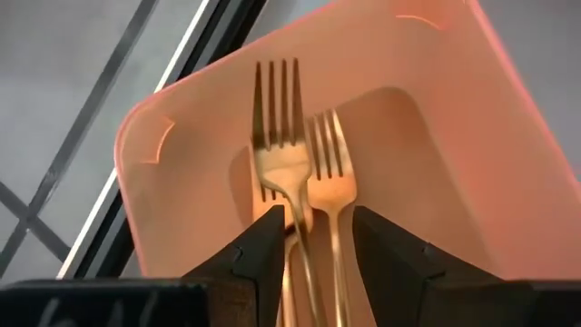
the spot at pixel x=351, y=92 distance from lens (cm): 14.8
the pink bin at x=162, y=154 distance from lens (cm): 12.9
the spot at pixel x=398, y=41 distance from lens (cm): 13.3
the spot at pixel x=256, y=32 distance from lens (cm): 17.0
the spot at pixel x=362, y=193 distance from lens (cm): 14.5
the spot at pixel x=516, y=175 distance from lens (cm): 12.8
